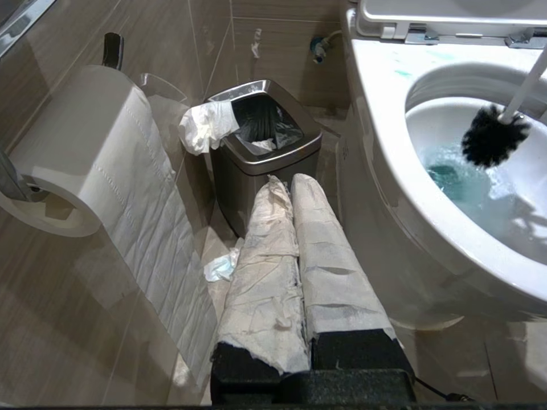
1. For the surface at (338, 83) and the surface at (64, 154), whose distance to the camera is larger? Answer in a sentence.
I think the surface at (338, 83).
2. For the surface at (513, 365) and the toilet paper roll located at (82, 143), whose distance to the camera is larger? Answer in a sentence.
I think the surface at (513, 365).
3. For the surface at (58, 214) and the surface at (443, 203), whose distance to the camera is larger? Answer in a sentence.
I think the surface at (443, 203).
4. For the surface at (74, 365) and the surface at (19, 182), whose distance to the camera is larger? Answer in a sentence.
I think the surface at (74, 365).
